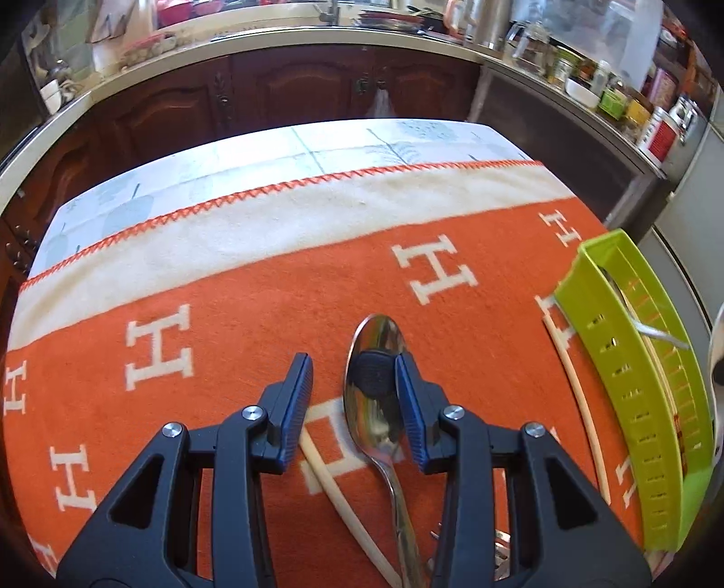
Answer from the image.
From the camera, how far is the metal spoon at <378, 385>? Roughly is fine. Reply in plain English. -> About 117 mm from the camera.
what's the gap in depth from the surface at <297, 380> to the surface at <341, 257>
Roughly is fine. Reply in plain English. -> 72 mm more distance.
For this image, is the surface at <430, 58> less than 1000 mm away from the camera? Answer yes or no. -> yes
Estimate the distance from the camera to the surface at <491, 186>. Roughly is fine. Reply in plain English. -> The camera is 244 mm from the surface at <491, 186>.
Please identify which of the surface at <447, 99> and the surface at <253, 344> is nearest the camera. Reply in plain English. -> That's the surface at <253, 344>.
How far is the surface at <159, 271> from me, looking through this camera? Roughly is fine. Reply in plain English. -> Roughly 151 mm from the viewpoint.
